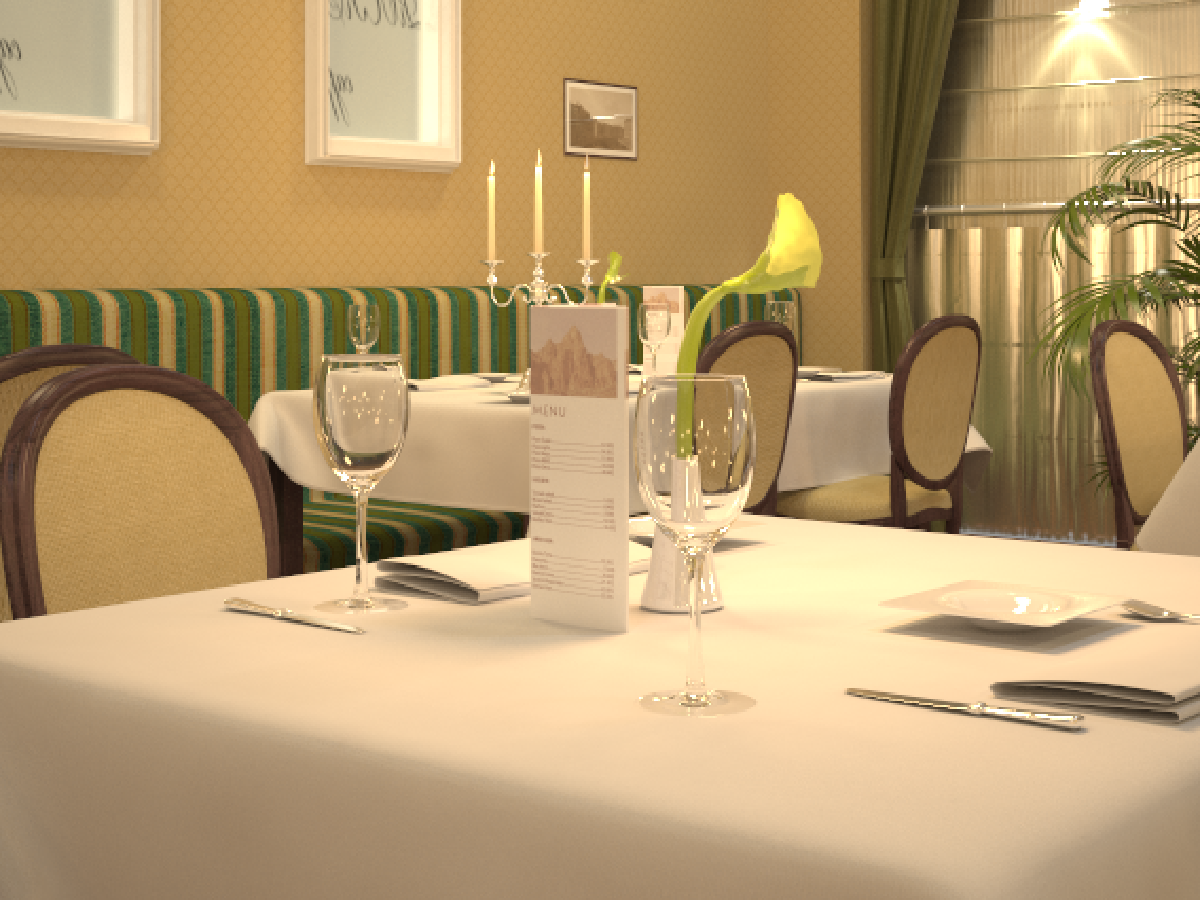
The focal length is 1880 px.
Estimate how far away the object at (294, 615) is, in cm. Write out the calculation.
Edge pixels: (224, 602), (364, 630)
True size ≈ 12.4 cm
Size in the image = sqrt((364 - 224)^2 + (630 - 602)^2) = 143 px
Depth = focal length * true size / size in the image = 1880 * 12.4 / 143 = 163.0 cm
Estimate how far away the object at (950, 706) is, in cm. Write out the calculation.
Edge pixels: (849, 694), (1082, 723)
True size ≈ 16.1 cm
Size in the image = sqrt((1082 - 849)^2 + (723 - 694)^2) = 235 px
Depth = focal length * true size / size in the image = 1880 * 16.1 / 235 = 128.8 cm
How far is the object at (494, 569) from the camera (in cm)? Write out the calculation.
Edge pixels: (388, 581), (644, 545)
True size ≈ 25.7 cm
Size in the image = sqrt((644 - 388)^2 + (581 - 545)^2) = 259 px
Depth = focal length * true size / size in the image = 1880 * 25.7 / 259 = 186.5 cm
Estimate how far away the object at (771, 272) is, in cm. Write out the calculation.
Edge pixels: (795, 194), (660, 610)
True size ≈ 39.4 cm
Size in the image = sqrt((795 - 660)^2 + (610 - 194)^2) = 437 px
Depth = focal length * true size / size in the image = 1880 * 39.4 / 437 = 169.5 cm
